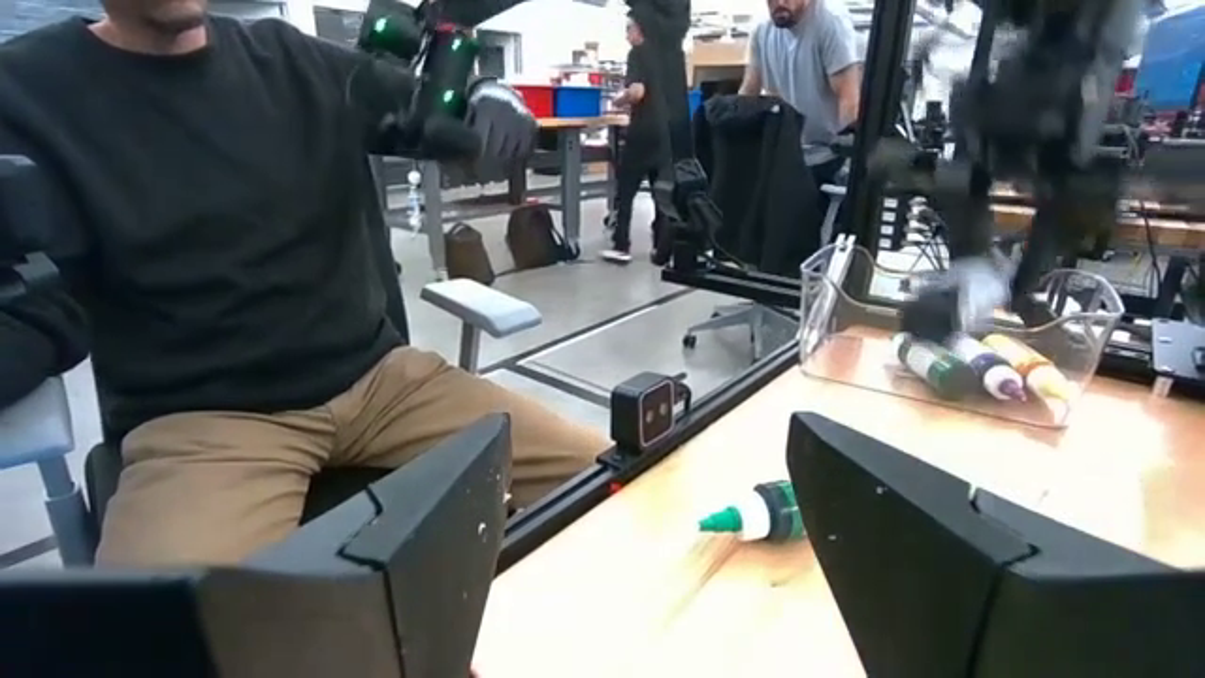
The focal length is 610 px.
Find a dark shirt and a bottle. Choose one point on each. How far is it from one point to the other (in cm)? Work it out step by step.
Dark shirt: pixel (194, 149), depth ≈ 61.3 cm
Bottle: pixel (763, 518), depth ≈ 34.9 cm
Offset in the image plane ≈ 58.3 cm
Depth offset = 61.3 - 34.9 = 26.4 cm
Straight-line distance = √(offset in the image plane² + depth offset²) = √(58.3² + 26.4²) = 64.0 cm
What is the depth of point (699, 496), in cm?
41.6
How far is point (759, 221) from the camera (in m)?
2.506
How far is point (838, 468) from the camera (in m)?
0.088
